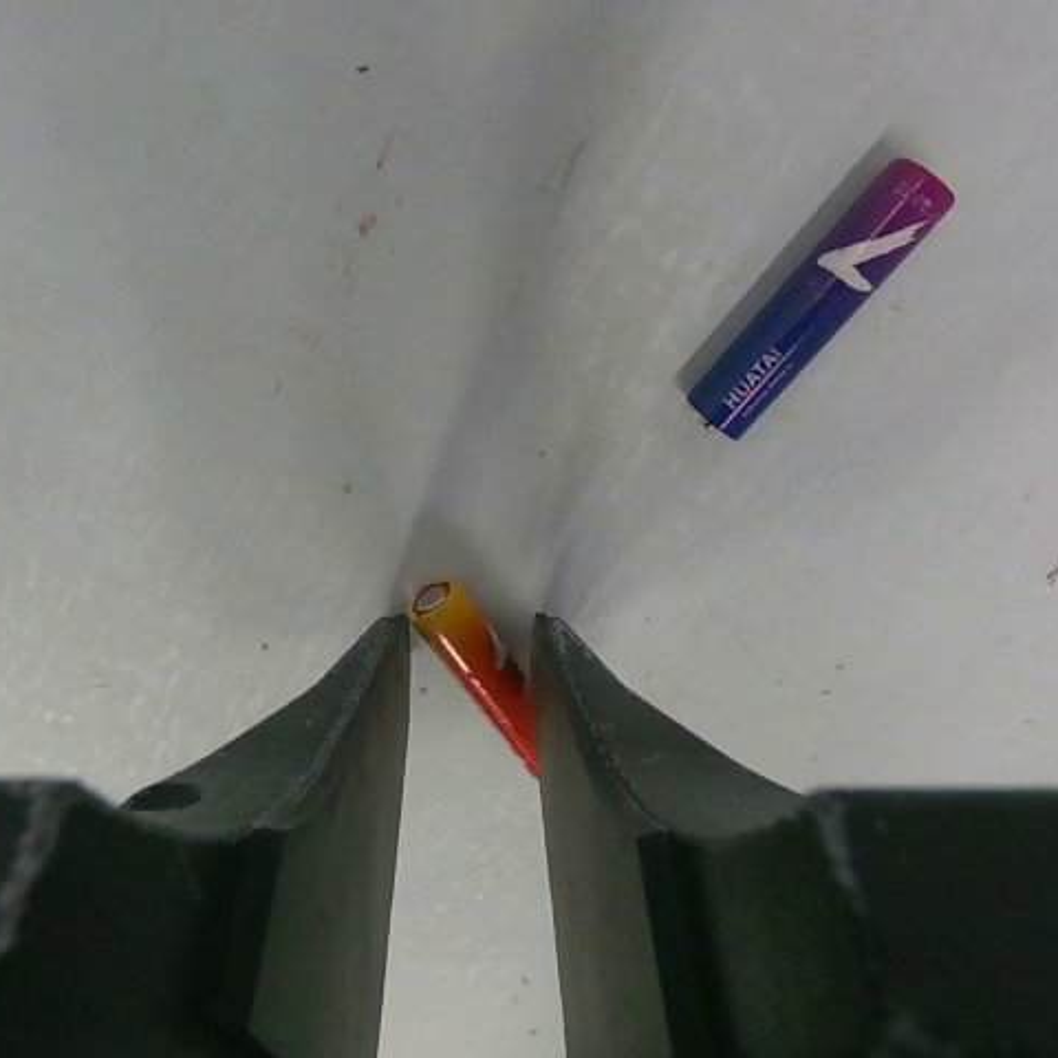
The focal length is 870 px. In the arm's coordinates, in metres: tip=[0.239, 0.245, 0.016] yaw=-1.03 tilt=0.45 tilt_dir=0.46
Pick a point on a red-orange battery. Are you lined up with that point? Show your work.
Red-orange battery: at (448, 618)
Where the gripper would land: (468, 632)
Gap right in the picture ~ -0.004 m
Gap up in the picture ~ 0.006 m
Picture right, in the arm's axes = (cos(yaw), sin(yaw)) = (cos(-1.03), sin(-1.03)) = (0.515, -0.857)
Picture up, in the arm's axes = (-sin(yaw), cos(yaw)) = (0.857, 0.515)
Move = gap right * picture right + gap up * picture up = -0.004 * (0.515, -0.857) + 0.006 * (0.857, 0.515) = (0.003, 0.007) m
New position = tip + move = (0.239, 0.245) + (0.003, 0.007) = (0.242, 0.252) m
Distance to move = sqrt(0.003**2 + 0.007**2) = 0.008 m
Lined up (within 0.02 m)? 0.008 < 0.02, so yes
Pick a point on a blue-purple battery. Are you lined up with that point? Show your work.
Blue-purple battery: at (902, 203)
Where the gripper would land: (468, 632)
Gap right in the picture ~ 0.057 m
Gap up in the picture ~ 0.070 m
Picture right, in the arm's axes = (cos(yaw), sin(yaw)) = (cos(-1.03), sin(-1.03)) = (0.515, -0.857)
Picture up, in the arm's axes = (-sin(yaw), cos(yaw)) = (0.857, 0.515)
Move = gap right * picture right + gap up * picture up = 0.057 * (0.515, -0.857) + 0.070 * (0.857, 0.515) = (0.089, -0.013) m
New position = tip + move = (0.239, 0.245) + (0.089, -0.013) = (0.328, 0.232) m
Distance to move = sqrt(0.089**2 + (-0.013)**2) = 0.090 m
Lined up (within 0.02 m)? 0.090 >= 0.02, so no
